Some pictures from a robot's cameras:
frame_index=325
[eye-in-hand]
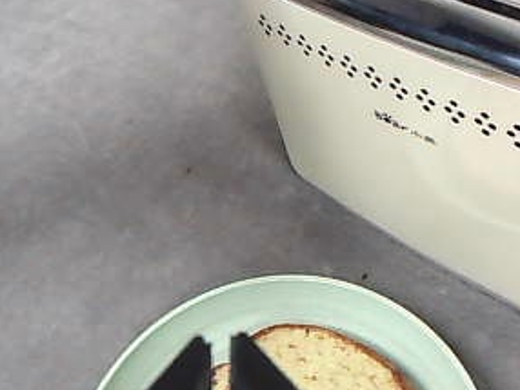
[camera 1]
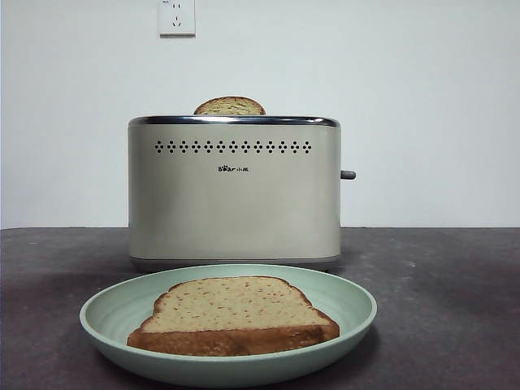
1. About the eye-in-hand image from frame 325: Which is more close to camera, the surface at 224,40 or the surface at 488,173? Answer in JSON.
{"result": "surface at 488,173"}
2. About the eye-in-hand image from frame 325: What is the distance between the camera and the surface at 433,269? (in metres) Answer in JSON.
{"result_m": 0.452}
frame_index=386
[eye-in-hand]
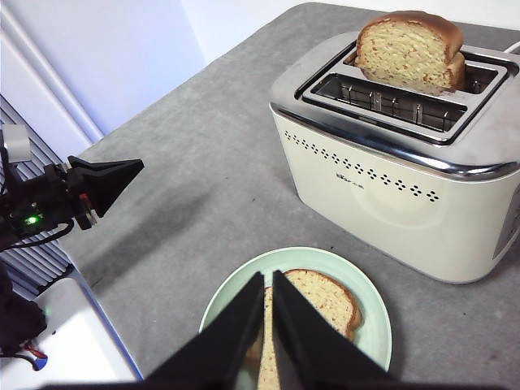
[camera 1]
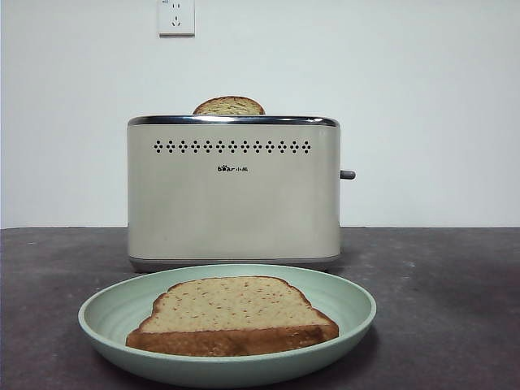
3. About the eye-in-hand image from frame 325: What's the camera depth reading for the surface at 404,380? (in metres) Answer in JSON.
{"result_m": 0.397}
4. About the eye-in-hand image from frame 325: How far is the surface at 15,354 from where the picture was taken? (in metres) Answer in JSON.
{"result_m": 0.481}
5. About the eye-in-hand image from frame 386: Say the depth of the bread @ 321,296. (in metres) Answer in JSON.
{"result_m": 0.393}
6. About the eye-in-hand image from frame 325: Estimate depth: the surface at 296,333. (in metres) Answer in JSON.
{"result_m": 0.424}
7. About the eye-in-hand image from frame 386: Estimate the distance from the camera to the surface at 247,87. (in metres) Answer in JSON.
{"result_m": 0.755}
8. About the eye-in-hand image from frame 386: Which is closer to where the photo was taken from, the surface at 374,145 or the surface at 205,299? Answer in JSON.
{"result": "surface at 374,145"}
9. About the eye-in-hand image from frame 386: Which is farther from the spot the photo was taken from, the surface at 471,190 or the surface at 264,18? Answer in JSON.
{"result": "surface at 264,18"}
